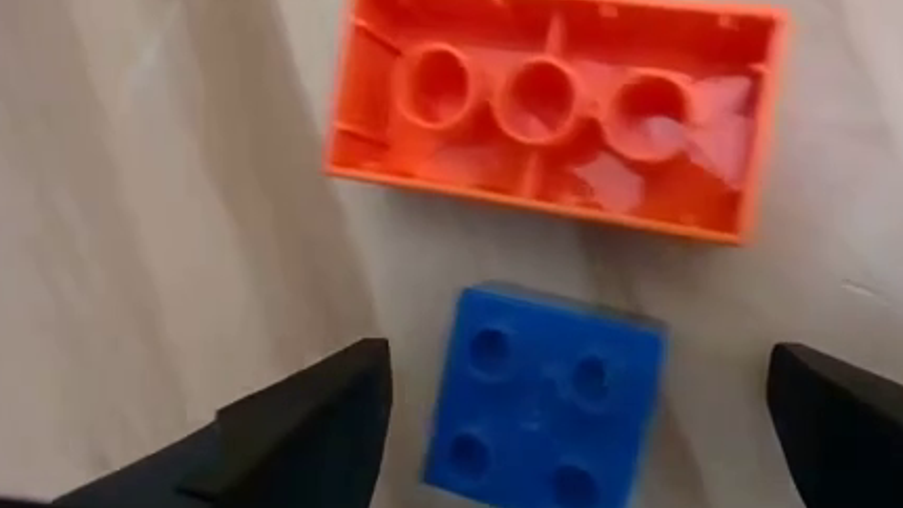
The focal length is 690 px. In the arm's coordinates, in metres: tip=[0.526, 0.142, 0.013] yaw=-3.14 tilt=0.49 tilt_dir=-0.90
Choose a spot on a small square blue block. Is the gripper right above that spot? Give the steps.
Small square blue block: pixel (549, 391)
Going straight down, the gripper lands at: (594, 363)
Error right in the image ≈ -0.004 m
Error up in the image ≈ -0.003 m
Image right, in the arm's axes = (cos(yaw), sin(yaw)) = (cos(-3.14), sin(-3.14)) = (-1.000, -0.002)
Image up, in the arm's axes = (-sin(yaw), cos(yaw)) = (0.002, -1.000)
Move = error right · image right + error up · image up = -0.004 · (-1.000, -0.002) + (-0.003) · (0.002, -1.000) = (0.004, 0.003) m
Target = tip + move = (0.526, 0.142) + (0.004, 0.003) = (0.530, 0.145) m
Length of the move = √(0.004² + 0.003²) = 0.005 m
Lined up (within 0.02 m)? 0.005 < 0.02, so yes
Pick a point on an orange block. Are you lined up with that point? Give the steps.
Orange block: pixel (553, 99)
Going straight down, the gripper lands at: (594, 363)
Error right in the image ≈ -0.004 m
Error up in the image ≈ 0.040 m
Image right, in the arm's axes = (cos(yaw), sin(yaw)) = (cos(-3.14), sin(-3.14)) = (-1.000, -0.002)
Image up, in the arm's axes = (-sin(yaw), cos(yaw)) = (0.002, -1.000)
Move = error right · image right + error up · image up = -0.004 · (-1.000, -0.002) + 0.040 · (0.002, -1.000) = (0.004, -0.040) m
Target = tip + move = (0.526, 0.142) + (0.004, -0.040) = (0.530, 0.102) m
Length of the move = √(0.004² + (-0.040)²) = 0.040 m
Lined up (within 0.02 m)? 0.040 ≥ 0.02, so no
